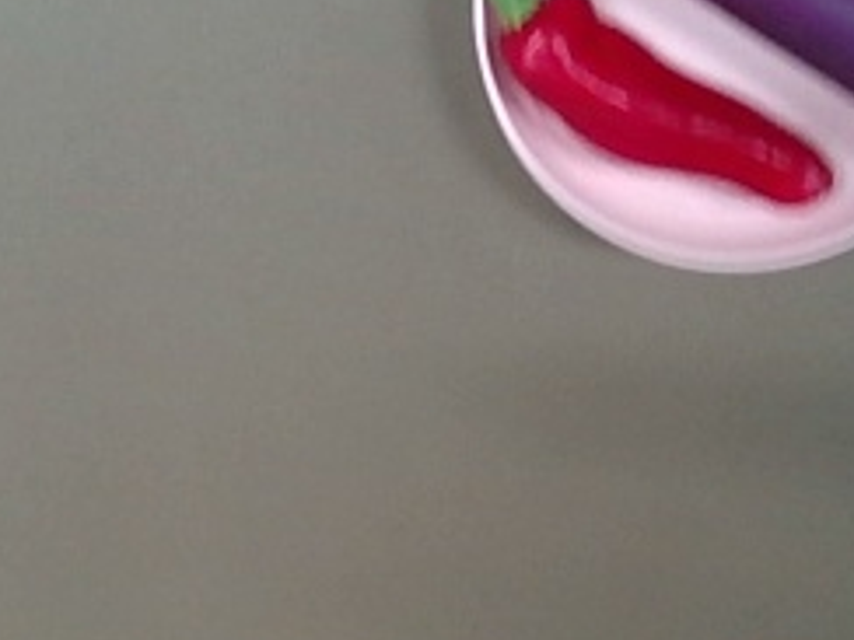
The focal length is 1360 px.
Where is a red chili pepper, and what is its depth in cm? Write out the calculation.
Position in the image: (575, 64)
Edges: (576, 127), (642, 42)
Apparent span = √((642 − 576)² + (127 − 42)²) = 108 px
Actual span ≈ 3.9 cm
Depth = focal length × actual span / apparent span = 1360 × 3.9 / 108 = 49.1 cm
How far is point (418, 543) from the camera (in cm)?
58.4
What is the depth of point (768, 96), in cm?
51.1
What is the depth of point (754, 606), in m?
0.578
